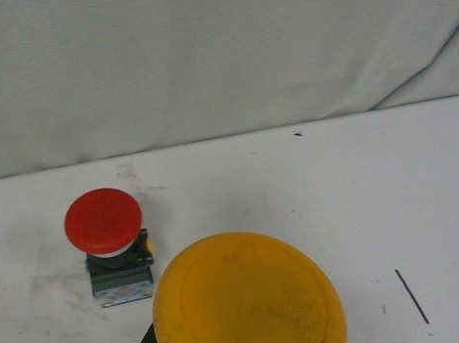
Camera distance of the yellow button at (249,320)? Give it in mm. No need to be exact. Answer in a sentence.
Along the camera's viewing axis, the yellow button at (249,320) is 69 millimetres out.
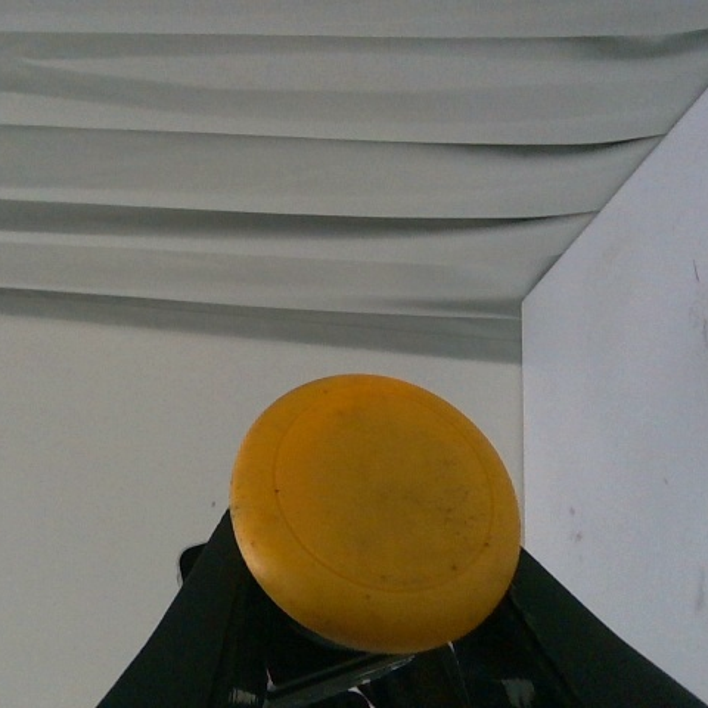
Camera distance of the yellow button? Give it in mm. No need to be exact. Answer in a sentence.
Along the camera's viewing axis, the yellow button is 68 millimetres out.
